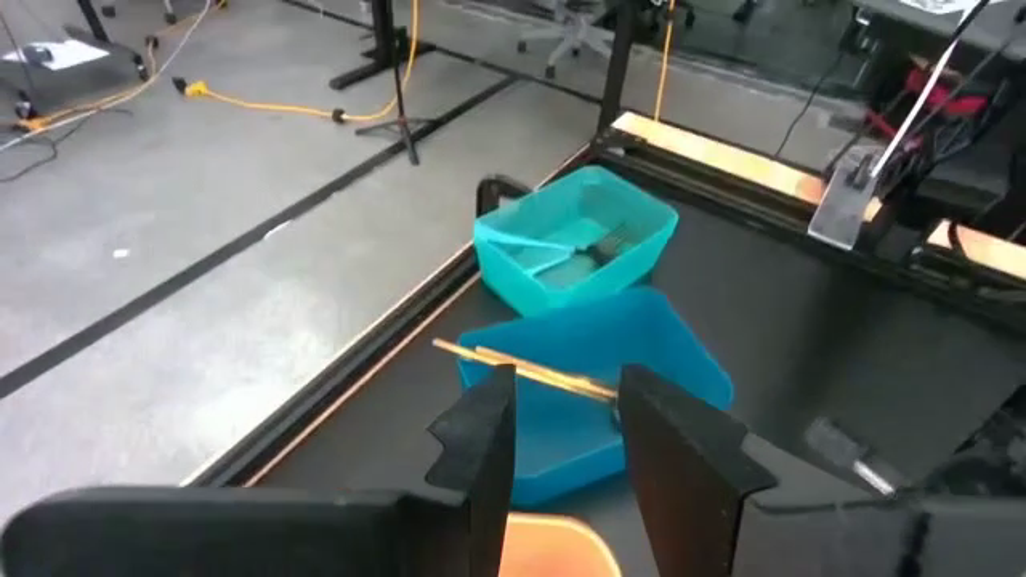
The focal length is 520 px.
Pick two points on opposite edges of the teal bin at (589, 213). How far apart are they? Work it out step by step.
Real span ≈ 19.9 cm
Edges: (488, 284), (659, 200)
Span in pixels = √((659 − 488)² + (284 − 200)²) = 191 px
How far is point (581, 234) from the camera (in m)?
0.591
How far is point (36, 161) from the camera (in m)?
2.066
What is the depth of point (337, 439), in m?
0.409
